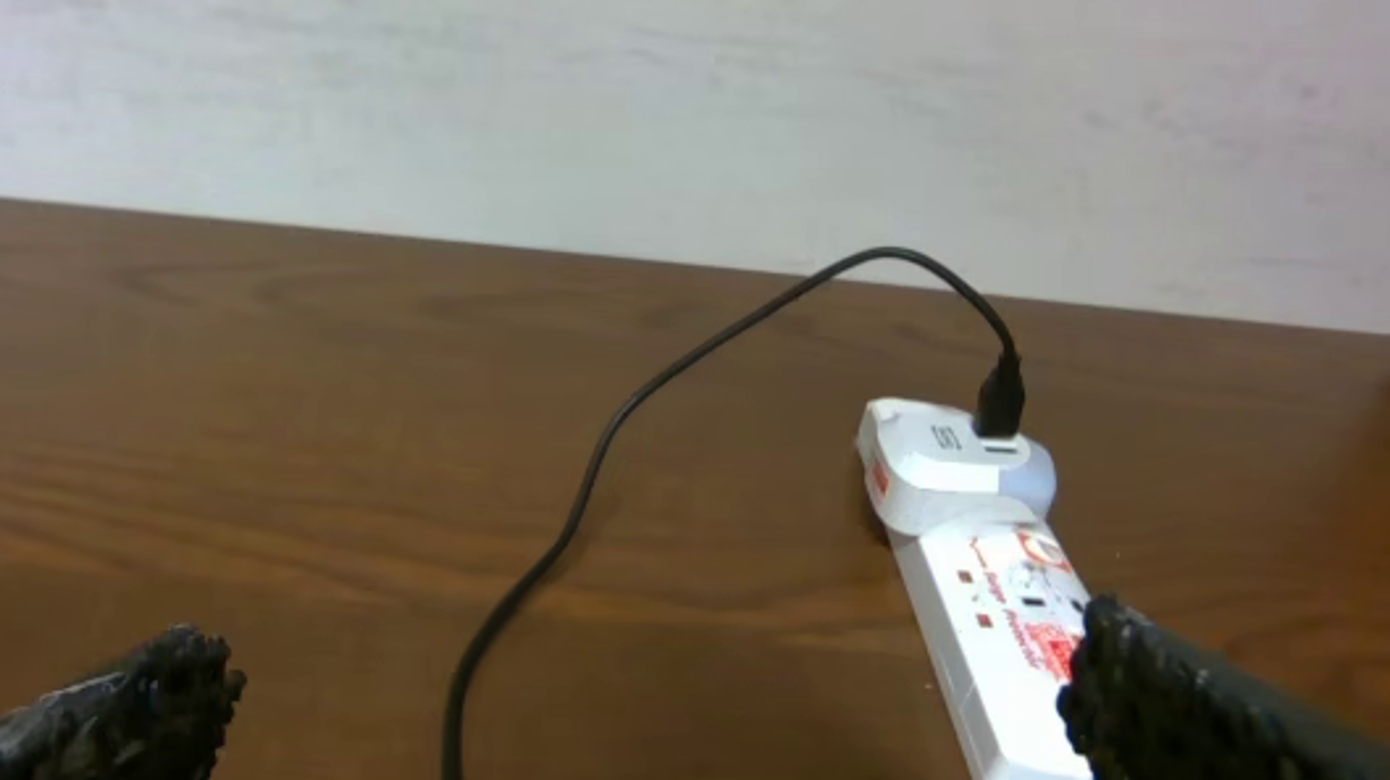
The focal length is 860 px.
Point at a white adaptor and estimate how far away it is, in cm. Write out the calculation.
Pixel: (944, 450)
Edges: (920, 629), (1073, 574)
Span in the image = √((1073 − 920)² + (629 − 574)²) = 163 px
Physical span ≈ 6.3 cm
Distance = focal length × physical span ÷ span in the image = 860 × 6.3 ÷ 163 = 33.2 cm
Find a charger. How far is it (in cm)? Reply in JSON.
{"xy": [999, 400], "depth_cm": 34.3}
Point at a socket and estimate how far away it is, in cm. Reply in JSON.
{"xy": [986, 639], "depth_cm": 29.5}
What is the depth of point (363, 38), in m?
0.55
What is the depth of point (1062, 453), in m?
0.44
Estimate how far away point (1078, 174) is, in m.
0.58
